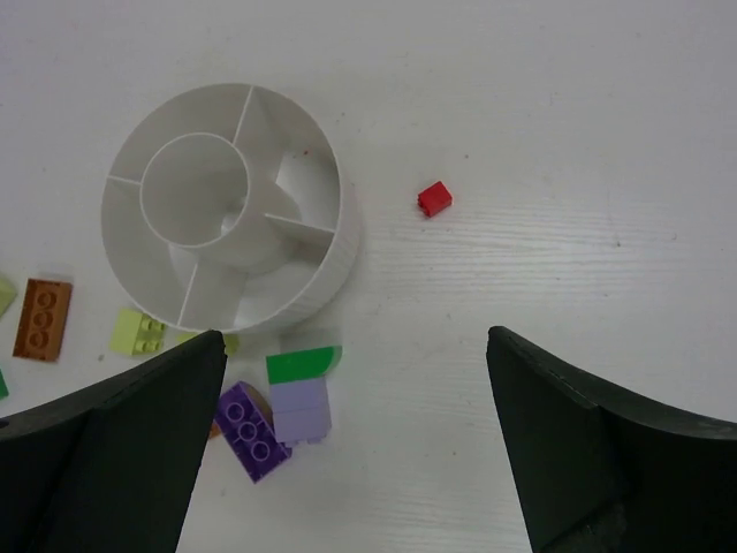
Measured across, the orange-brown studded plate comes to 37 mm.
The distance of the yellow-green lego at 139,333 from the tiny red brick at 435,198 is about 234 mm.
The span of the orange-brown studded plate along its longest direction is 63 mm.
The photo places the tiny red brick at 435,198 at a depth of 325 mm.
